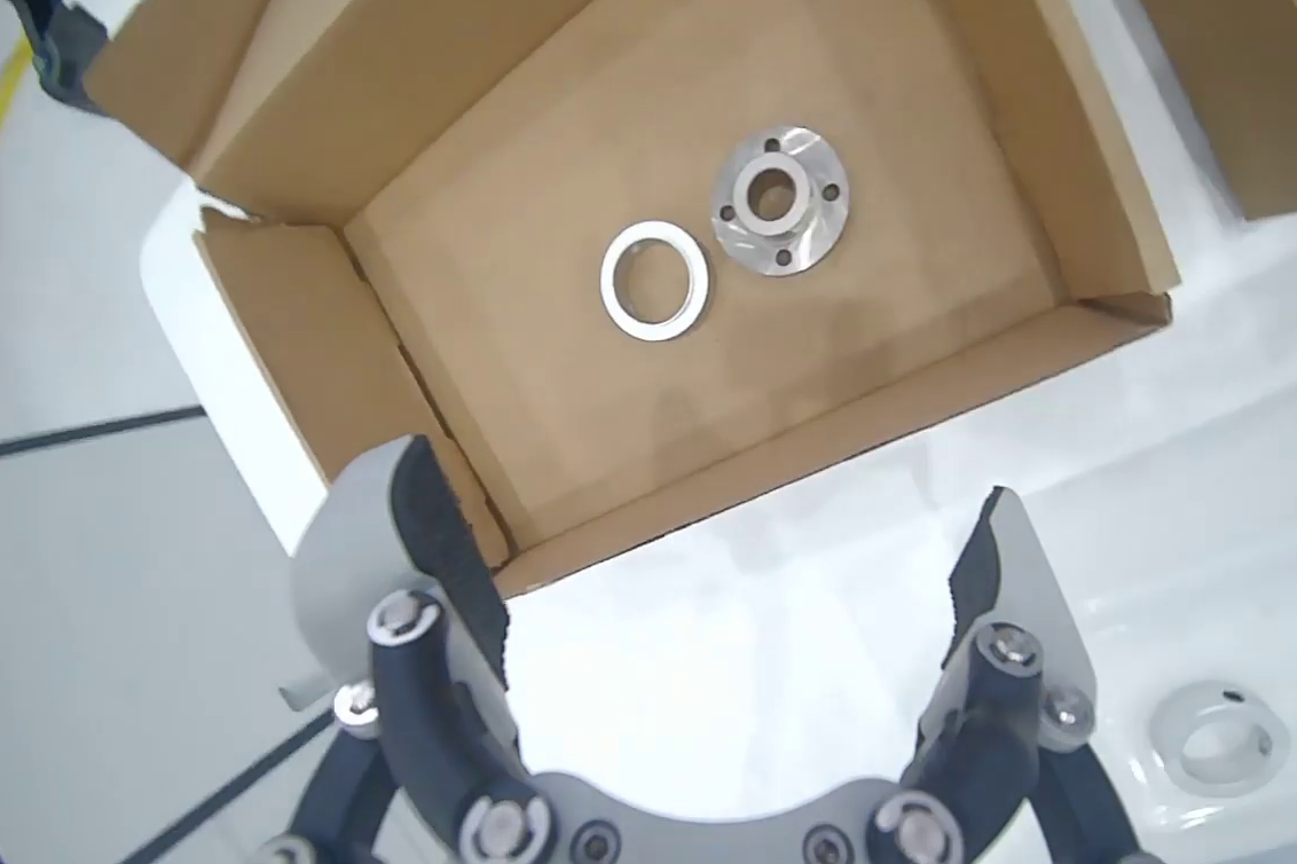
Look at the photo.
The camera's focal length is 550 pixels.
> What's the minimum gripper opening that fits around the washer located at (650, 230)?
Around 4.8 cm across.
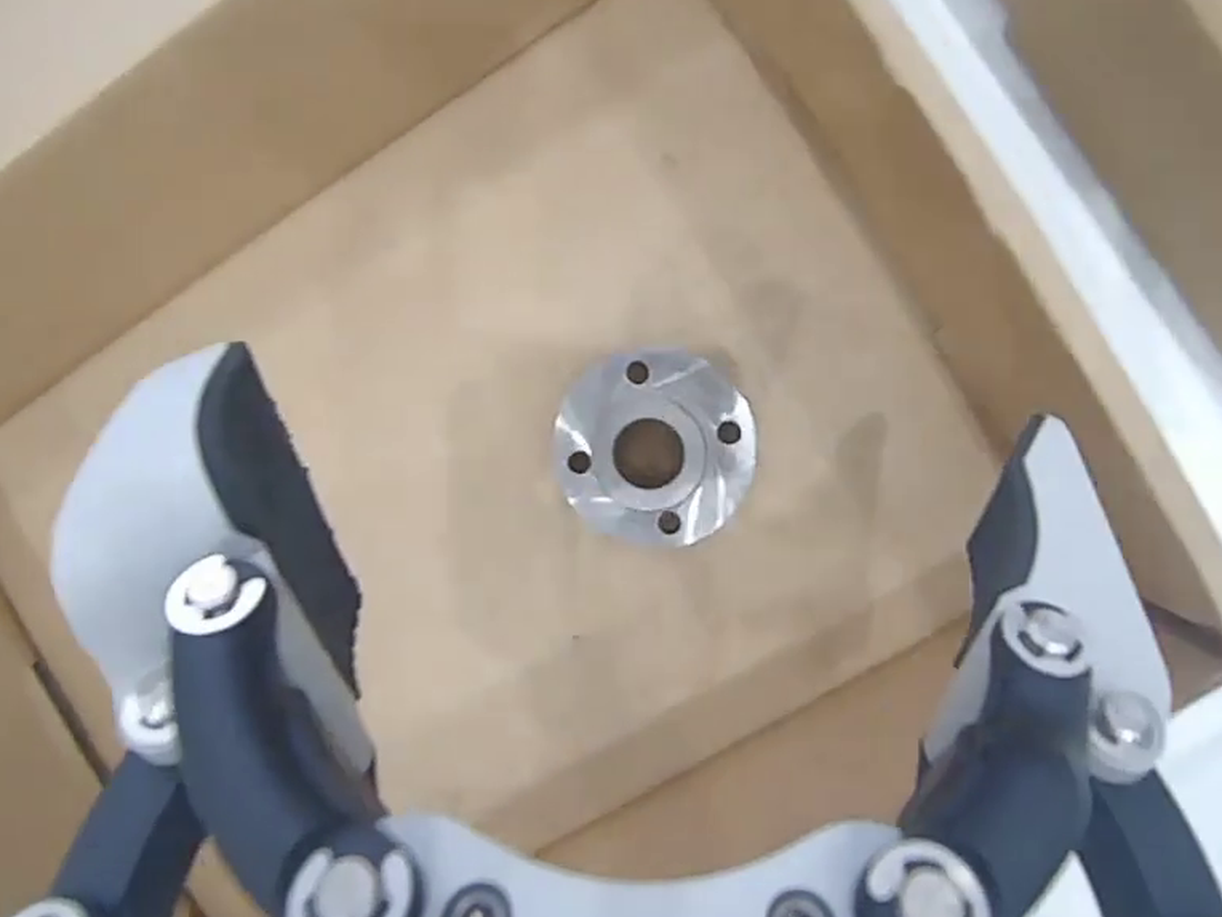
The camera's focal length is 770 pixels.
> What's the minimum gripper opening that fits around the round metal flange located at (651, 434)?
Around 5.6 cm across.
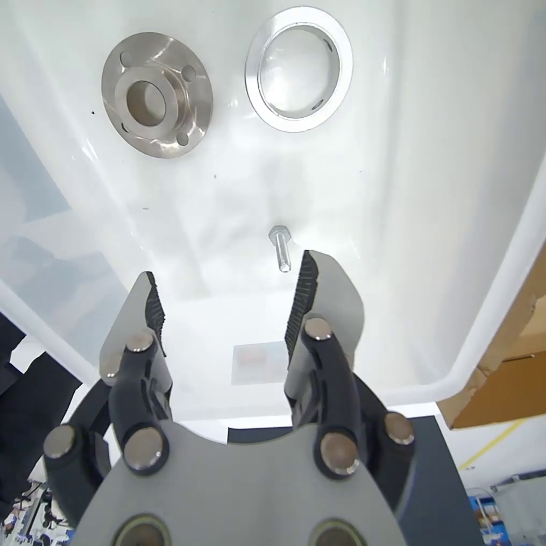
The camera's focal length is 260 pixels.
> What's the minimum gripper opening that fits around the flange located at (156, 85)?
Around 5.5 cm across.
